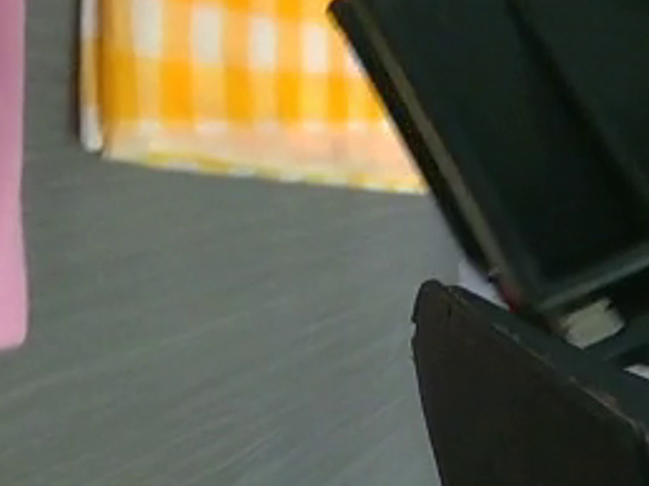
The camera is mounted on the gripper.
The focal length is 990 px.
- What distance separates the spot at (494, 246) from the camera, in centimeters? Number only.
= 17.3
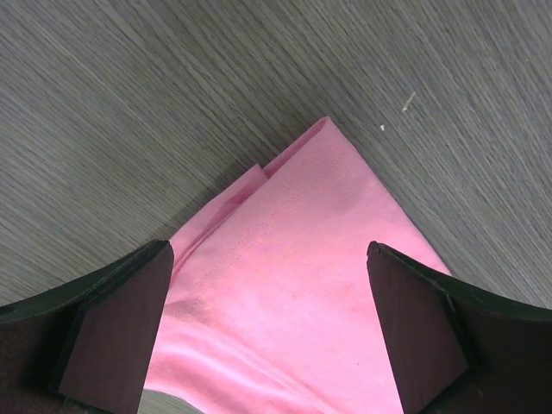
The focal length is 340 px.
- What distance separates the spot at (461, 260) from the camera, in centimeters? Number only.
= 21.2
